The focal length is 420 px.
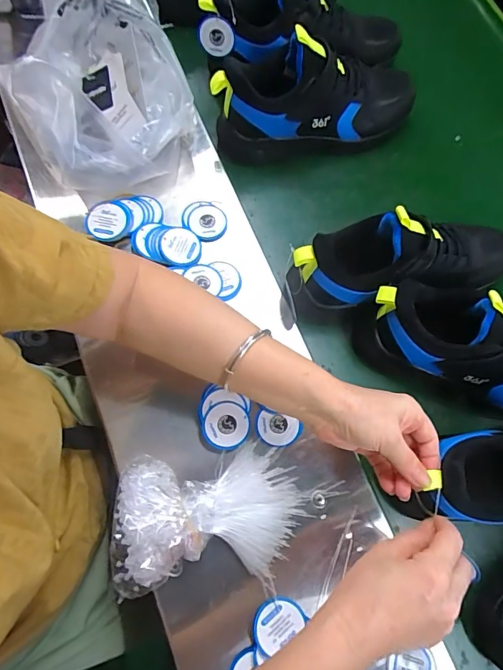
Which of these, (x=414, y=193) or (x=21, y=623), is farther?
(x=414, y=193)

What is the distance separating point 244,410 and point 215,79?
15.40 inches

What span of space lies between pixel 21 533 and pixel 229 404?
0.21 metres

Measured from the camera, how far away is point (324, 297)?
0.49 m

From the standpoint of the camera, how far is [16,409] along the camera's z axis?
295mm

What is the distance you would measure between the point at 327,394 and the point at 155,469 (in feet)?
0.62

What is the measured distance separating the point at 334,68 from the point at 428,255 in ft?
0.89

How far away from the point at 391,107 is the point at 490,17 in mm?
329

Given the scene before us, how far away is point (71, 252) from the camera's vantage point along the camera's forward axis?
312mm

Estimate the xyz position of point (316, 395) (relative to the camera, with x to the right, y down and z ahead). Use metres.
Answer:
(0.055, 0.052, 0.353)

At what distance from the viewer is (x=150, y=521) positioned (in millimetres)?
383

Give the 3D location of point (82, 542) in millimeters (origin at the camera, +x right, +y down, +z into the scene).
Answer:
(-171, 213, 432)

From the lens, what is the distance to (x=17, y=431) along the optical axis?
0.988 ft

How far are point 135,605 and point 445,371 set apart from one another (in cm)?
45.1

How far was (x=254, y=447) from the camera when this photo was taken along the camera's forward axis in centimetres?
44.0

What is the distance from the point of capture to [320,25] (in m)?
0.56

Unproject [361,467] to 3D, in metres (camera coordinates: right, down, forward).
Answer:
(0.120, 0.145, 0.450)

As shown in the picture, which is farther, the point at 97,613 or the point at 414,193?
the point at 414,193

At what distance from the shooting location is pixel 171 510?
0.39 meters

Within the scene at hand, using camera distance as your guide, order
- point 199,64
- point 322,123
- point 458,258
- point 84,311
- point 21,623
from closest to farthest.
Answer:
point 84,311, point 21,623, point 458,258, point 322,123, point 199,64

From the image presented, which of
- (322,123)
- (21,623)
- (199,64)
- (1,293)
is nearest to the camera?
(1,293)

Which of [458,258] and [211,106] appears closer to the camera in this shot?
[458,258]

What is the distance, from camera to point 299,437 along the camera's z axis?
17.69 inches
